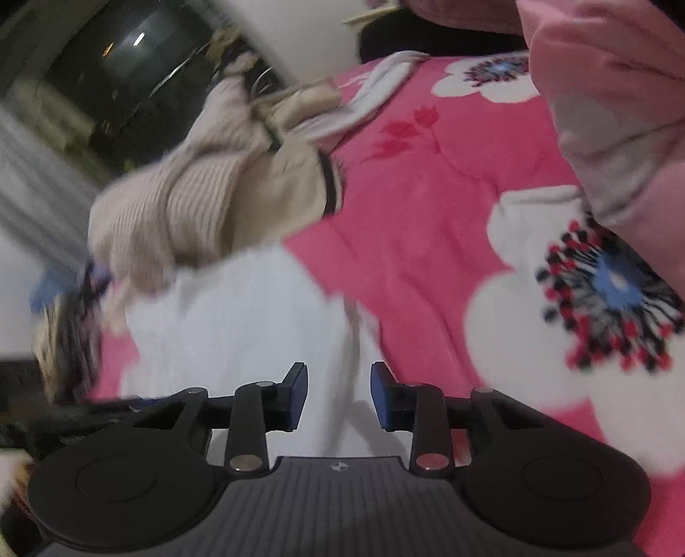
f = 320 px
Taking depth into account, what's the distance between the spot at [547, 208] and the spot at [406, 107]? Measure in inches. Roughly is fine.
~11 in

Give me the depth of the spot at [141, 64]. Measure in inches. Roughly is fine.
78 in.

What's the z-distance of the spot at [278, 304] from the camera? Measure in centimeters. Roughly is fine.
About 26 cm.

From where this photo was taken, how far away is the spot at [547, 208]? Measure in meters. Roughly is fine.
It's about 0.19 m away.

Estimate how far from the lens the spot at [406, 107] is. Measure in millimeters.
About 390 mm.

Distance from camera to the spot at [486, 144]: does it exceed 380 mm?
No.

